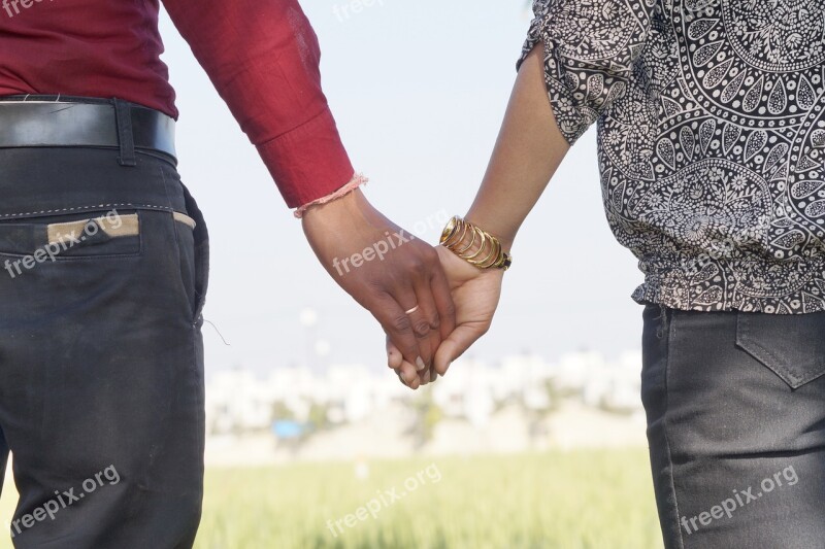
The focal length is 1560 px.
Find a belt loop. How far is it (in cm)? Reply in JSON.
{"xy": [125, 133], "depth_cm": 119.1}
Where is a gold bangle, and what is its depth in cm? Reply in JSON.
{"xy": [484, 239], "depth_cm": 151.8}
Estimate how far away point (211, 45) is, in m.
1.240
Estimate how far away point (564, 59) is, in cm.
130.6
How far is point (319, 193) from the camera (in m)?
1.282
